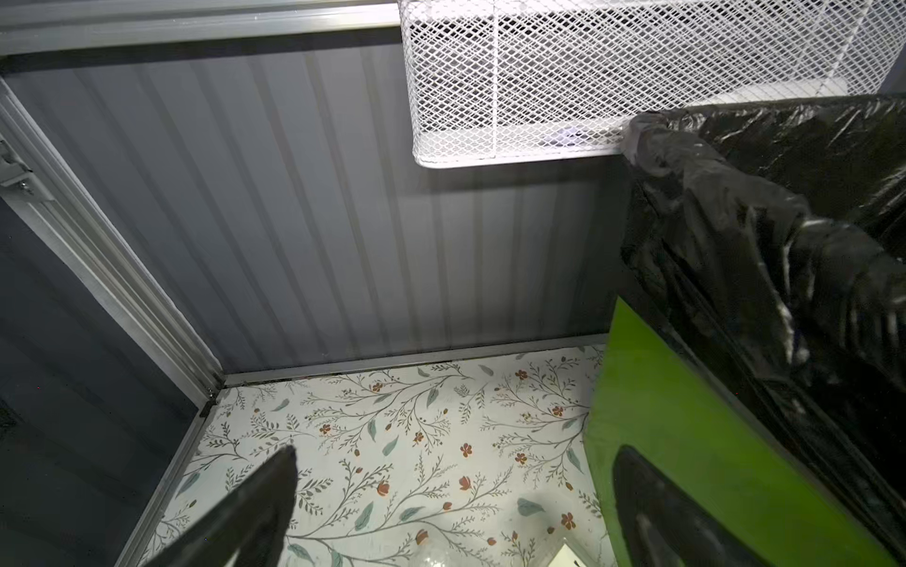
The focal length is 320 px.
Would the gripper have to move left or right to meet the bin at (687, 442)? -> Right
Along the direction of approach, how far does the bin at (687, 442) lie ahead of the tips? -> 3.2 in
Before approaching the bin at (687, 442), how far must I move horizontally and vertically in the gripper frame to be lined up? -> 6.2 in right; 3.7 in down
